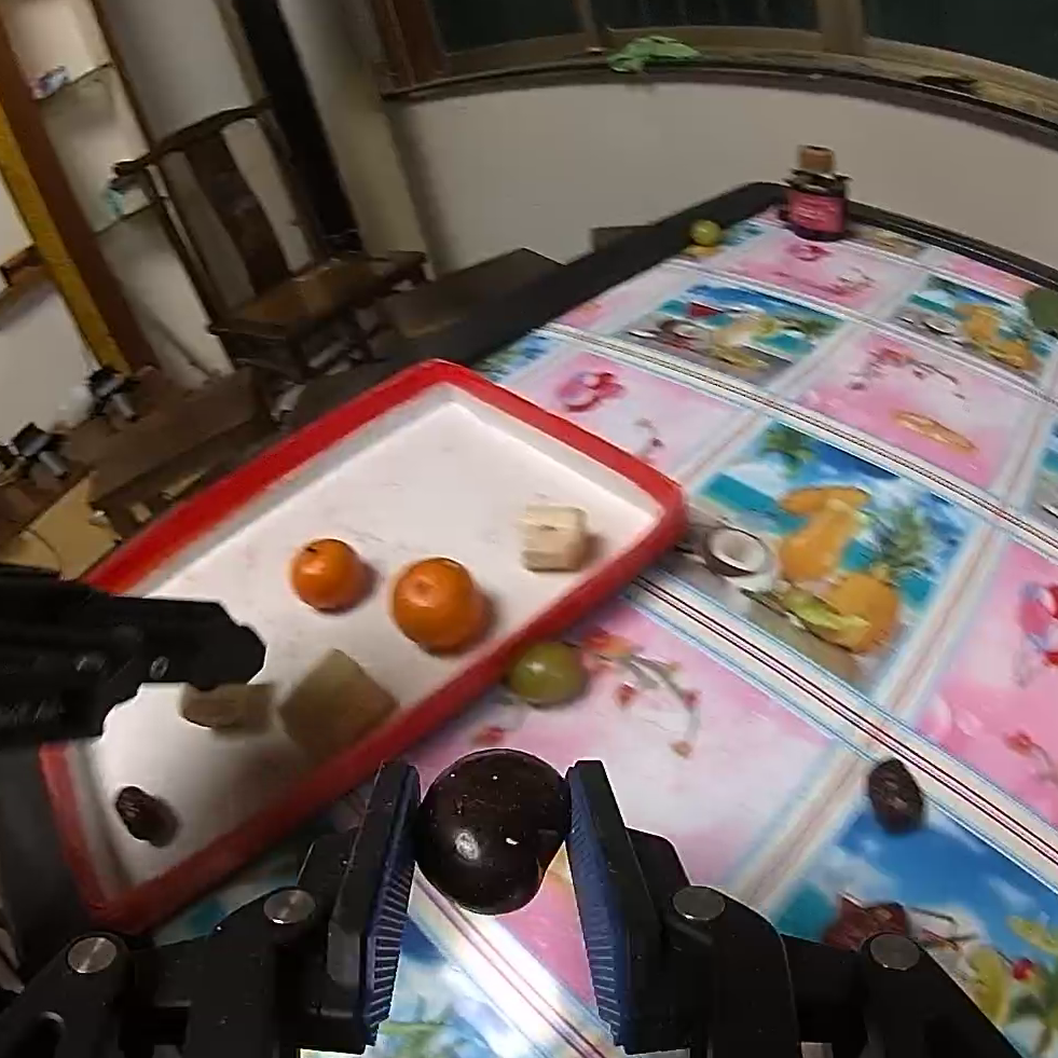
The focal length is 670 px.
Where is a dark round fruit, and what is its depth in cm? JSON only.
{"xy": [496, 819], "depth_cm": 10.8}
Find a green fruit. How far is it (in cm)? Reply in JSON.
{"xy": [550, 673], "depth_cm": 24.5}
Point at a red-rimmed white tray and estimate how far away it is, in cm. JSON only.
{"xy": [424, 468], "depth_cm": 36.6}
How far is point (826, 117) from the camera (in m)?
0.91
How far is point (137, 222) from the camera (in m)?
1.52
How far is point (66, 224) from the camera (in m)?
1.36
